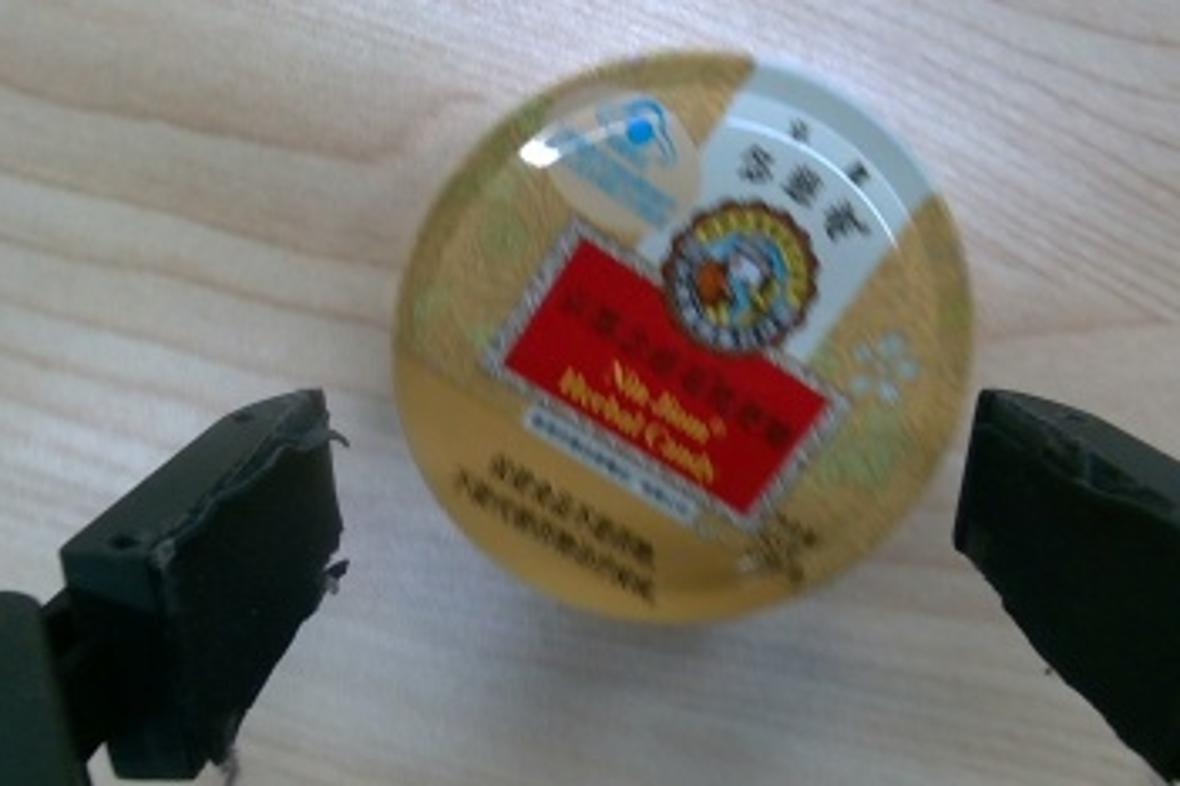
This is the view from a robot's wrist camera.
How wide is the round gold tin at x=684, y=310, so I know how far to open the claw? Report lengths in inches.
The round gold tin at x=684, y=310: about 2.7 inches.
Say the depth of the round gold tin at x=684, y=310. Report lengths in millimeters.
Estimated at 84 millimeters.
